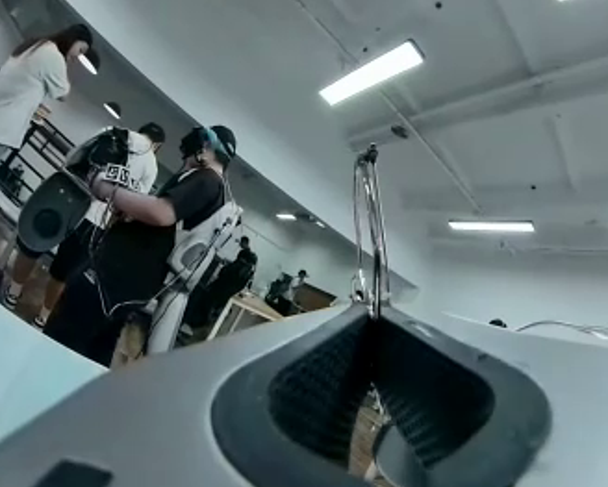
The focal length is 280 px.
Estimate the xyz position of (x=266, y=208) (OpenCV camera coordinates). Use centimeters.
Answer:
(-81.3, -72.7, 600.4)

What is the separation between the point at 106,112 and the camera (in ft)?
15.39

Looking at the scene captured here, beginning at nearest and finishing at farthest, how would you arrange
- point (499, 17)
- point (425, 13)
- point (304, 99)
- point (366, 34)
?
point (499, 17) → point (425, 13) → point (366, 34) → point (304, 99)

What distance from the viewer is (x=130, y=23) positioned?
246.1cm

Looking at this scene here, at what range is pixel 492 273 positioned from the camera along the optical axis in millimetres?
4048

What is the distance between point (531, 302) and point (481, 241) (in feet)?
4.47

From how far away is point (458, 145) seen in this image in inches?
114.86

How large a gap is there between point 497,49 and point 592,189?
215.7 centimetres

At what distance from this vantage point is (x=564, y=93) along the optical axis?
1620 mm

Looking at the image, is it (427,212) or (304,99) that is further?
(427,212)

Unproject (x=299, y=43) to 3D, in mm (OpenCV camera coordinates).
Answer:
(-156, -2455, 2933)

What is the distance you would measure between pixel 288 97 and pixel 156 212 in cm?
311.9

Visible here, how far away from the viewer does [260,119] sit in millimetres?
3411

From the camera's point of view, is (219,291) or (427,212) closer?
(219,291)

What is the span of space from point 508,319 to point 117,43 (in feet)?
20.82

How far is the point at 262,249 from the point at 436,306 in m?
3.58

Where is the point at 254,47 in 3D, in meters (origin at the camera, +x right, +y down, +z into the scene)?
(-0.761, -2.514, 3.132)

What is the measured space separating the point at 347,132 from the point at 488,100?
2.11 meters

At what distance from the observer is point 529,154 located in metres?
2.42

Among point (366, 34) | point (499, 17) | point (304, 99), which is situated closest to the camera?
point (499, 17)

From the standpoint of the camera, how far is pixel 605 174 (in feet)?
6.44

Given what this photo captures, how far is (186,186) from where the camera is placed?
107.7 cm

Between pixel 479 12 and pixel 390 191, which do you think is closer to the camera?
pixel 479 12
